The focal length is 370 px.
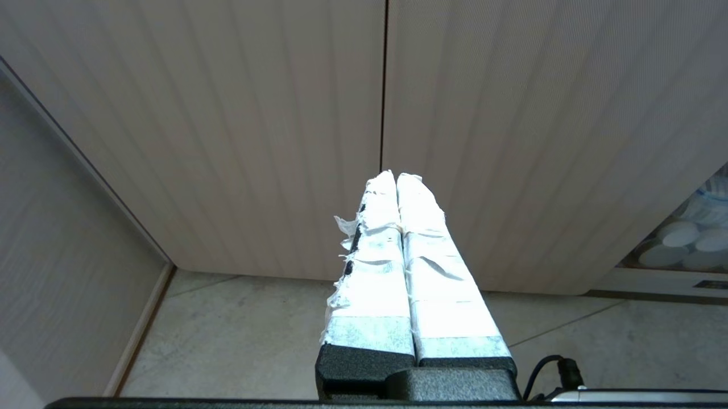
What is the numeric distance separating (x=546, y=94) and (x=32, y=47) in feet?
1.797

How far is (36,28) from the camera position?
1.235ft

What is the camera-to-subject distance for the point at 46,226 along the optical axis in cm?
52.9

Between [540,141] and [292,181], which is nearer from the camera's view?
[540,141]

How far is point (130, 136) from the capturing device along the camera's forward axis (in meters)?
0.485

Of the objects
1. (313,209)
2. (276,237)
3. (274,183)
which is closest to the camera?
(274,183)

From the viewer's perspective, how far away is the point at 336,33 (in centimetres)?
35.3

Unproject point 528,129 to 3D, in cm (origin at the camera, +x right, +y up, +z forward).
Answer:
(18.9, 9.2, 42.5)

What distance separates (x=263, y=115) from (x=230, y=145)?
0.252 feet

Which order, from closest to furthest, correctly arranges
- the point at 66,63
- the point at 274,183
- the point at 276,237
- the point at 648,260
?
the point at 66,63 < the point at 274,183 < the point at 276,237 < the point at 648,260

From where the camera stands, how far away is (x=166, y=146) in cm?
49.3

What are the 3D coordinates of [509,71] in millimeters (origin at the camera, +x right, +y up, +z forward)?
(146, 139, 370)

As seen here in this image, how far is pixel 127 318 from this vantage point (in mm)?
704

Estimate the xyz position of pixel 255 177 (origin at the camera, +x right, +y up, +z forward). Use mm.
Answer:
(-156, 45, 530)

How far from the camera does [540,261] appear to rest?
0.650m

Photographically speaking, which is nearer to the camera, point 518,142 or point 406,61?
point 406,61

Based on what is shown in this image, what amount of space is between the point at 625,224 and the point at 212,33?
60.2 centimetres

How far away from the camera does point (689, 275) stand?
701 mm

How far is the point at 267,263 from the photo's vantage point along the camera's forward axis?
2.421 feet

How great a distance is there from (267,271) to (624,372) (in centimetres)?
72.3

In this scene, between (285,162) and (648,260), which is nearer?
(285,162)

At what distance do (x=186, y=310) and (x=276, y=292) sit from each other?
0.192 metres

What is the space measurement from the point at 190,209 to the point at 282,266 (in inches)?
8.48
